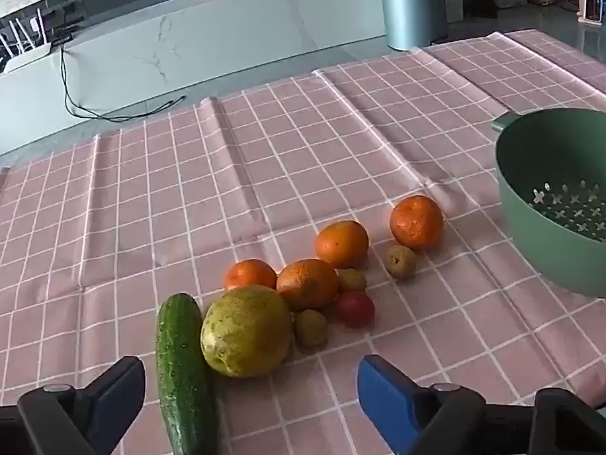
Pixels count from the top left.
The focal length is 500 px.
If the empty green colander bowl at (602, 197) swapped spots with whatever lies at the centre of the frame, would the centre item head right or left? right
Between the claim that the small red tomato at (355, 309) is further left than the cucumber and the claim that the cucumber is further left than the small red tomato at (355, 309), which is mistaken, the second claim or the first claim? the first claim
If the camera rolled a half turn around its lens axis, which side of the image would the cucumber be on, left or right? right
If the photo were a map with north at the top, would the small red tomato at (355, 309) be north of the cucumber? yes
